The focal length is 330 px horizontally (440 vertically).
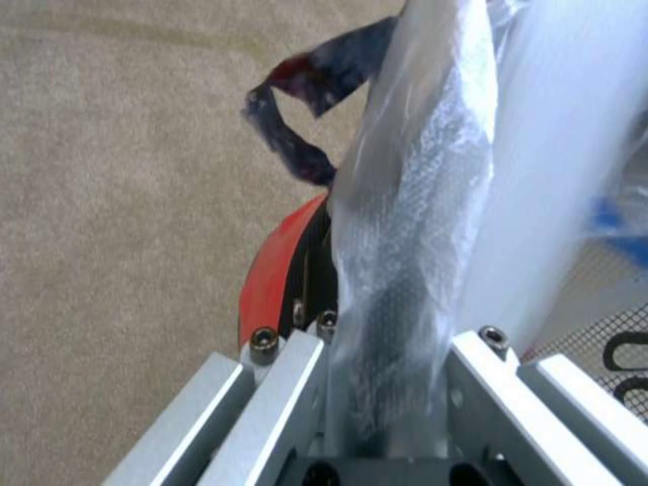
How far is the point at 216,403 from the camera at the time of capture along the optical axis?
75 millimetres

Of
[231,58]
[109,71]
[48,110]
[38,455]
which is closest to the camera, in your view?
[38,455]

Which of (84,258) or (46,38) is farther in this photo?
(46,38)

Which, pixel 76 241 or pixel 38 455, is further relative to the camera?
pixel 76 241

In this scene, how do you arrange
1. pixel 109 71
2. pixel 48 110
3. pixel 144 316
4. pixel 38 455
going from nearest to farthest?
pixel 38 455
pixel 144 316
pixel 48 110
pixel 109 71

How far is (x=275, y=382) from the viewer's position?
78mm

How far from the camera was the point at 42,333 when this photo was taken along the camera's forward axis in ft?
1.29

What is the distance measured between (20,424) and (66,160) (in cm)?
28.1

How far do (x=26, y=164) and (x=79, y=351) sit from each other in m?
0.23

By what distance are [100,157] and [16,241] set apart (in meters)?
0.14

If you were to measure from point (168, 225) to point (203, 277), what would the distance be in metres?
0.09

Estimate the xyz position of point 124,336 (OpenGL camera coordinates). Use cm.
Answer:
(-25.8, -9.2, -42.3)

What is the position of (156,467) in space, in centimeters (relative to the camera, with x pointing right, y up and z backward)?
(-3.1, -3.1, -6.0)

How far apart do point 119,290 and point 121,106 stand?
0.27 meters

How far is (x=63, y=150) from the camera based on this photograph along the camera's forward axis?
0.49 meters

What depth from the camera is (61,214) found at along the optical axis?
45.5 cm

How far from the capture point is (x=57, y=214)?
0.45m

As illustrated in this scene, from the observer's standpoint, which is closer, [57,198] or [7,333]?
[7,333]

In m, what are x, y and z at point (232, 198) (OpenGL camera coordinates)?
(-0.158, 0.057, -0.571)

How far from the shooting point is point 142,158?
1.762 ft

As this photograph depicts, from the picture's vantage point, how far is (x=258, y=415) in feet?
0.23

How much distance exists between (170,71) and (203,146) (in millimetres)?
154

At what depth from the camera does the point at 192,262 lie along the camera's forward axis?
0.50 meters
